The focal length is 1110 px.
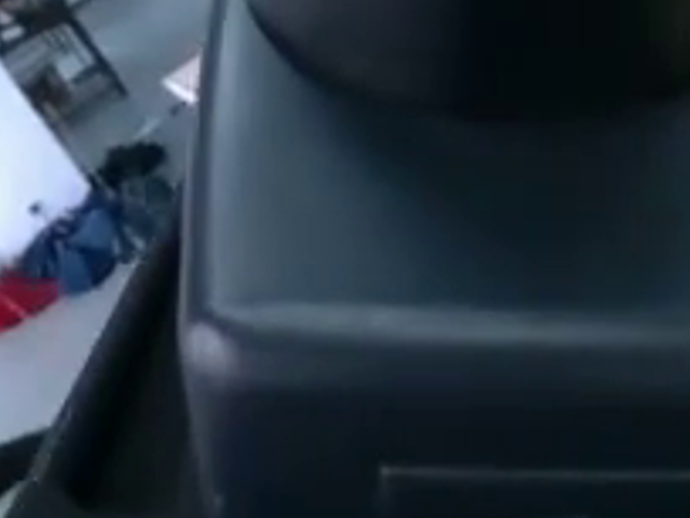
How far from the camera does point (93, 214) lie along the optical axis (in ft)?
11.222

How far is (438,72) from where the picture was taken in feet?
0.207

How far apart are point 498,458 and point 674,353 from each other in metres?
0.011

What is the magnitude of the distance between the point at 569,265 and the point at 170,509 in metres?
0.037

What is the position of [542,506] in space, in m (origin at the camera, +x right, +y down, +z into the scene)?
(0.011, 0.014, 0.061)

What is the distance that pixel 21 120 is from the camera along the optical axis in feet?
11.373

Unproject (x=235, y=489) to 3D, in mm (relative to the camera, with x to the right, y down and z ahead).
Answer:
(-6, 13, 62)

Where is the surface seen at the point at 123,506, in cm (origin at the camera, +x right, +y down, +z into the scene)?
(-1.6, 1.8, 8.0)

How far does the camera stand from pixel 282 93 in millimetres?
66

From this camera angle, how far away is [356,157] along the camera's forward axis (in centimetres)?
6.2

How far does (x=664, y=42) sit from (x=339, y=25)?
1.9 centimetres

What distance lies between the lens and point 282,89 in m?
0.066

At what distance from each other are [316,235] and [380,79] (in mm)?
12

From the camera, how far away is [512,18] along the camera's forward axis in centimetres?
6.0

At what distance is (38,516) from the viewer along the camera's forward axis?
0.078m

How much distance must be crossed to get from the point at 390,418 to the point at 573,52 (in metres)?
0.023

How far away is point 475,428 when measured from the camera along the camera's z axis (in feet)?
0.188
